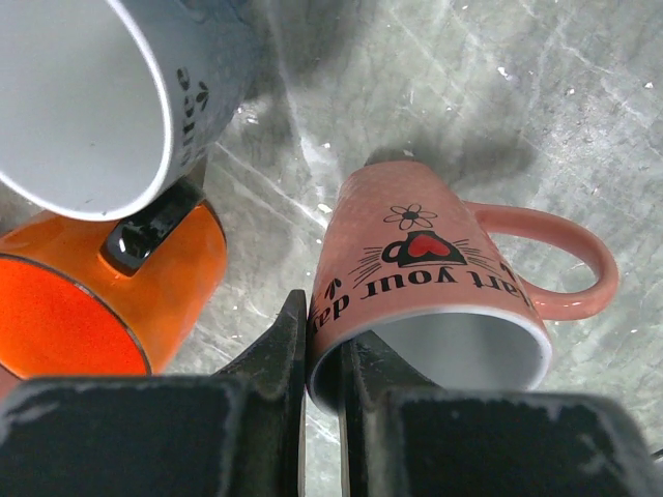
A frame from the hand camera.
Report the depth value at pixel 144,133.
14.3 cm
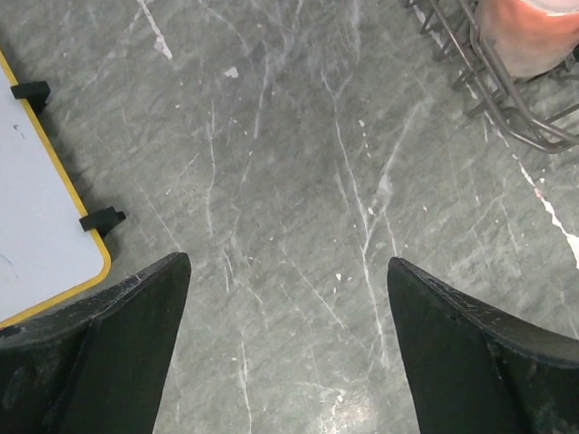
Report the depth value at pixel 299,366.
36.7 cm
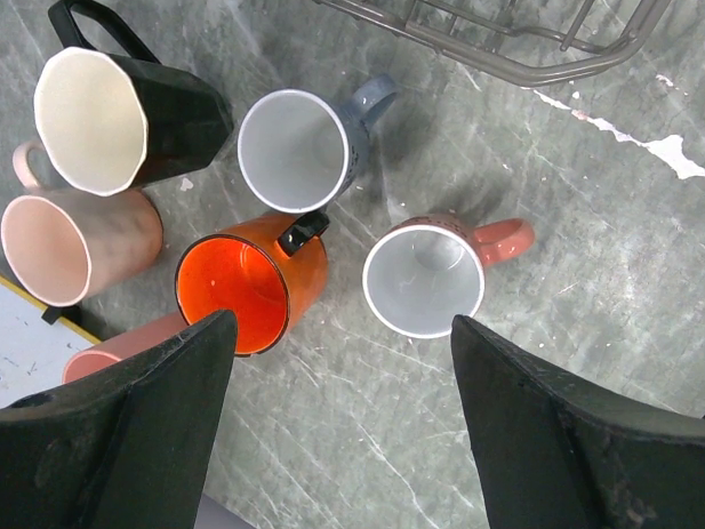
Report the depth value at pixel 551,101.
28.5 cm
